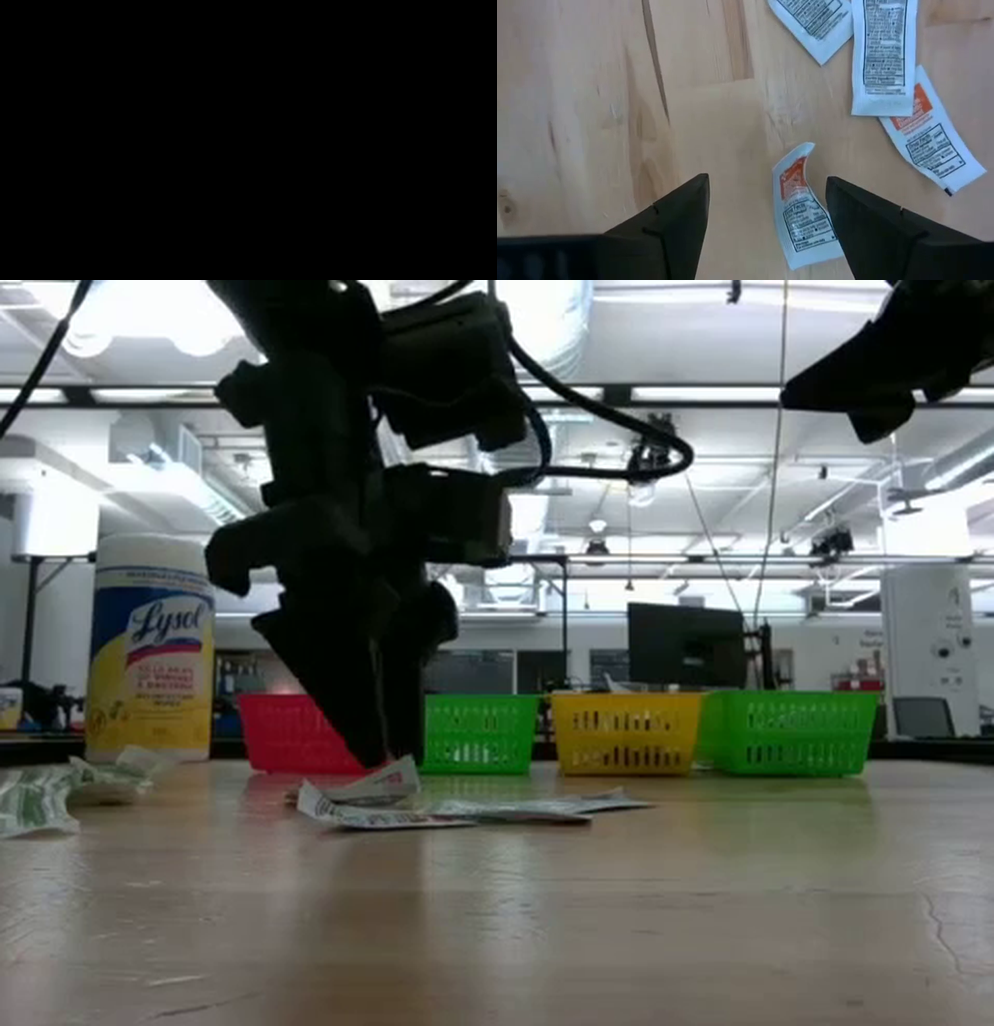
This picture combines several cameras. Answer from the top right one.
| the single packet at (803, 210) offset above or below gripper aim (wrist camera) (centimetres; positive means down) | 2.0 |
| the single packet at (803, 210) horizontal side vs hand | right |
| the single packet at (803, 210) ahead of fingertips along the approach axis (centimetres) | 1.1 |
